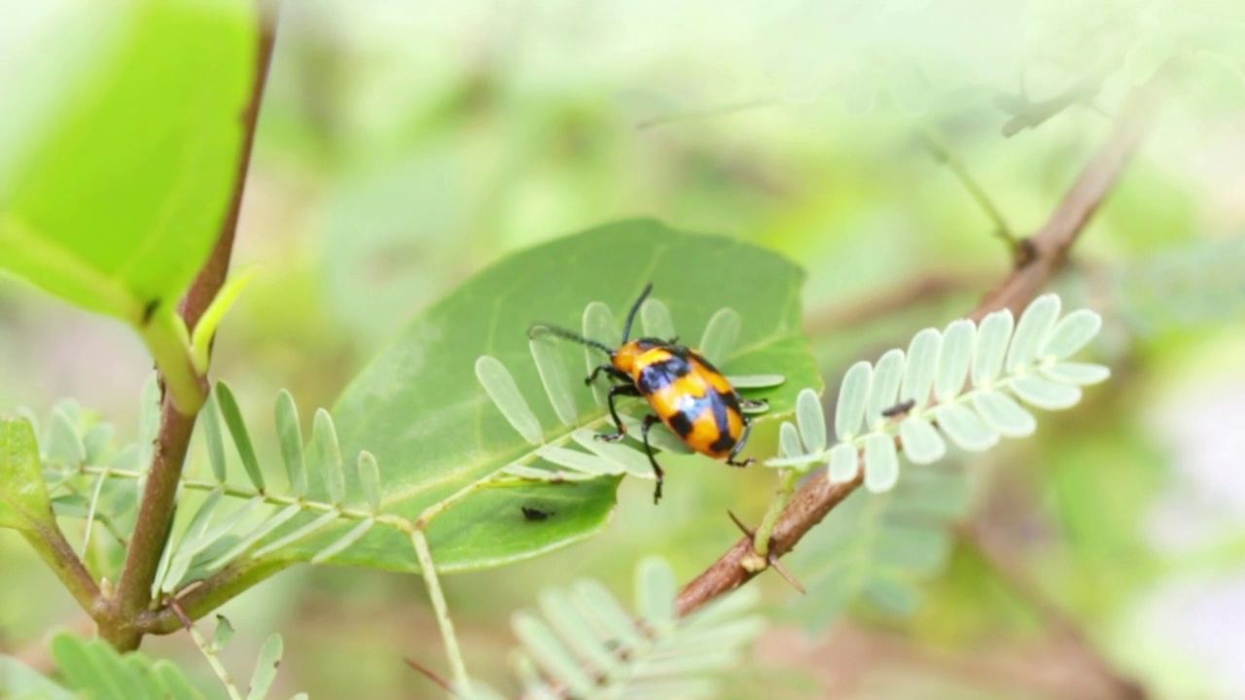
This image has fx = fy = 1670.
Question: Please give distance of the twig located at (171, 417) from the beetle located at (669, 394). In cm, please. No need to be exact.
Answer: about 3 centimeters

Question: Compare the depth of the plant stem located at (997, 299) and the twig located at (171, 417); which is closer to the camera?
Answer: the twig

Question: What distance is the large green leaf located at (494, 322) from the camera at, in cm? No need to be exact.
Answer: about 9 centimeters

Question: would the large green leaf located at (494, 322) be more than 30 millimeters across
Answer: no

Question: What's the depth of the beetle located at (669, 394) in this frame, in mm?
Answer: about 85 millimeters

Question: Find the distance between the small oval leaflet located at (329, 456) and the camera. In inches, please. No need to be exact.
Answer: about 3 inches

